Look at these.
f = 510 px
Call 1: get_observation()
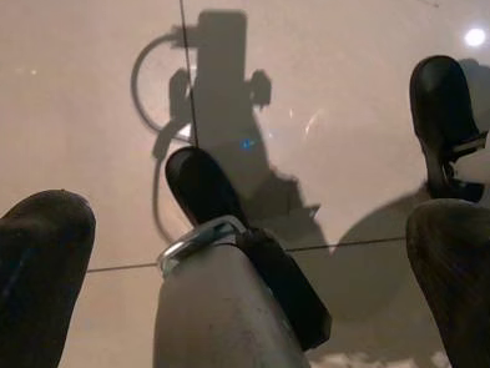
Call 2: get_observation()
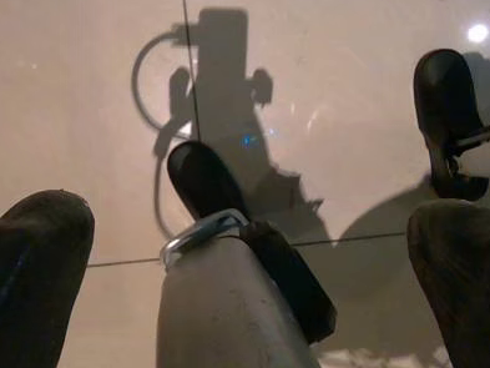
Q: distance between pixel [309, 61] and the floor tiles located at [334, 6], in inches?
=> 2.7
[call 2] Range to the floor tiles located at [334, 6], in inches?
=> 23.3
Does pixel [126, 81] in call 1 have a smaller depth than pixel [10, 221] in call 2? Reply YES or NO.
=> NO
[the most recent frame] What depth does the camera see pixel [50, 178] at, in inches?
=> 24.1
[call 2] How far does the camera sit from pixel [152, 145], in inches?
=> 24.2
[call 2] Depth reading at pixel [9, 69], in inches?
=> 22.8
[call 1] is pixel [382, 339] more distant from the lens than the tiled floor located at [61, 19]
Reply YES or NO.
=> YES
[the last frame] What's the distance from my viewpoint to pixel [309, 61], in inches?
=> 23.8
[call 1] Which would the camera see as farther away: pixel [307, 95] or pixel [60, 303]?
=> pixel [307, 95]
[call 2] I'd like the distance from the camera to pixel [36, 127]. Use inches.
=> 23.6
